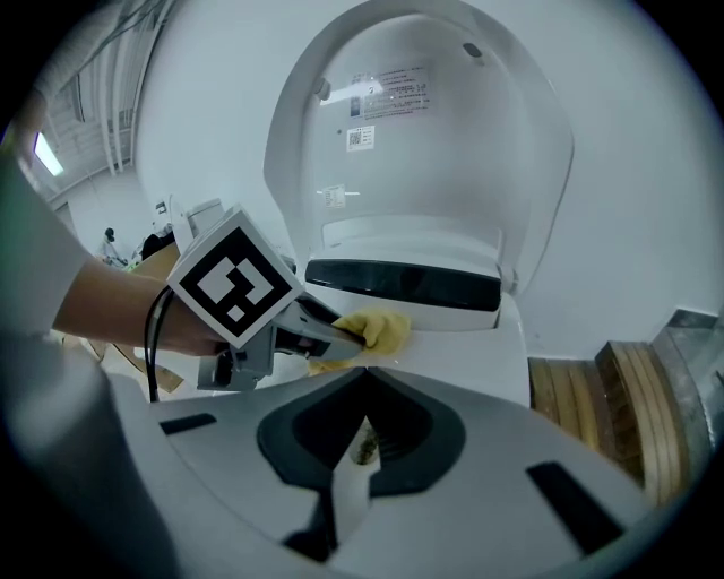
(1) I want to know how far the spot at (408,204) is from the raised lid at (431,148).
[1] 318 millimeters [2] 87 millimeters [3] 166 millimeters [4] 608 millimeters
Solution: [2]
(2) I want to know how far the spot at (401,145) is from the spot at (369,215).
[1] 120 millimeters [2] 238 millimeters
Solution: [1]
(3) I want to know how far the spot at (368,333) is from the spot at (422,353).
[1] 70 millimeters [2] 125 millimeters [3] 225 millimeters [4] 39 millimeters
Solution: [1]
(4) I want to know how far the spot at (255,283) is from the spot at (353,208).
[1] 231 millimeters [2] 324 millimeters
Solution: [1]
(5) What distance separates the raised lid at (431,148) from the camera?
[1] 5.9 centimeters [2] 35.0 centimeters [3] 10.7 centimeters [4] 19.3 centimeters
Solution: [4]
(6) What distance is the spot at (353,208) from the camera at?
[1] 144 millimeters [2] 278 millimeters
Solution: [2]
